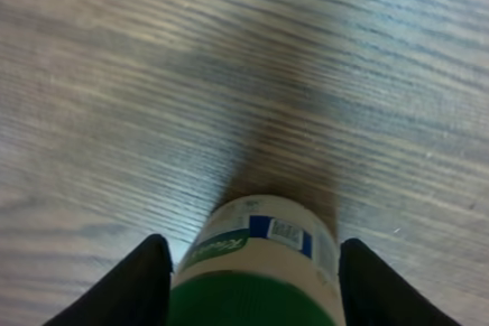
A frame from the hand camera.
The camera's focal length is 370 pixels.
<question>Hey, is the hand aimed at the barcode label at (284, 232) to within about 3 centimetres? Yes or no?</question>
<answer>yes</answer>
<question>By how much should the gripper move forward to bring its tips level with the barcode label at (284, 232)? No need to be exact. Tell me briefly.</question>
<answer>Around 3 centimetres forward.</answer>
